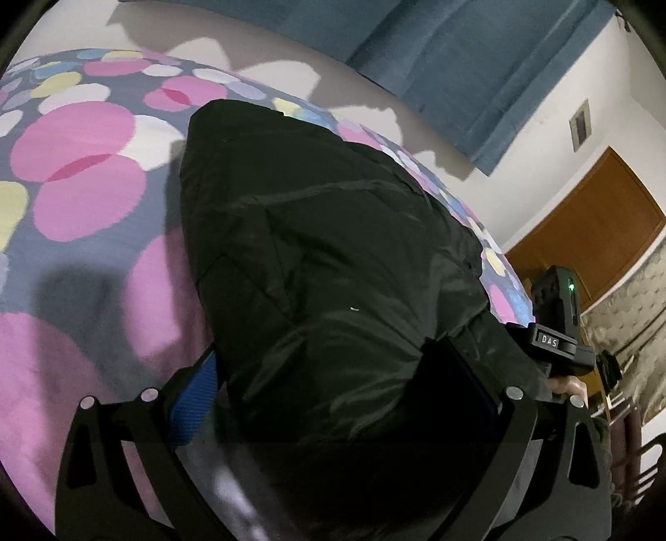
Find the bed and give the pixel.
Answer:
(79, 183)

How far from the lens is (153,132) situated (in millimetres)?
204

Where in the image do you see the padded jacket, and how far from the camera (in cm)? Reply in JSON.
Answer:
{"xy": [333, 258], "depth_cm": 10.9}

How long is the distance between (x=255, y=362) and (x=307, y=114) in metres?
0.516

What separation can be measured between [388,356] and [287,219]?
0.245 feet

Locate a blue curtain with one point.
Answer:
[478, 62]

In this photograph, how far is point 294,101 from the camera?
47.4cm

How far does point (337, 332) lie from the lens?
93 millimetres

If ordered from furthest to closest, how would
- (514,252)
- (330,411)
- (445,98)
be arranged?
1. (514,252)
2. (445,98)
3. (330,411)

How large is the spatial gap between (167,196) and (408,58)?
0.697 m

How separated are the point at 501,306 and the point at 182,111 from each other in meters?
0.682

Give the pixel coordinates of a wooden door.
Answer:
[590,232]

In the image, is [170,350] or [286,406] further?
[170,350]

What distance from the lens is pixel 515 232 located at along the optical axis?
1841 millimetres

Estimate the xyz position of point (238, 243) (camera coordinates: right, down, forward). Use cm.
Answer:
(-4.3, -1.1, 11.0)

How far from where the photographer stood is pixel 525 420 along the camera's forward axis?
0.047 metres

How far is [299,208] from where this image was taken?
12.2 cm

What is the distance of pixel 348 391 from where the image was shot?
0.081 meters

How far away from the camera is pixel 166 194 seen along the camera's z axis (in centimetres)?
17.5

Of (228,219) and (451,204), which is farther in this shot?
(451,204)

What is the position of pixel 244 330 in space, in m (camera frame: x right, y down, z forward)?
(-0.035, 0.025, 0.095)
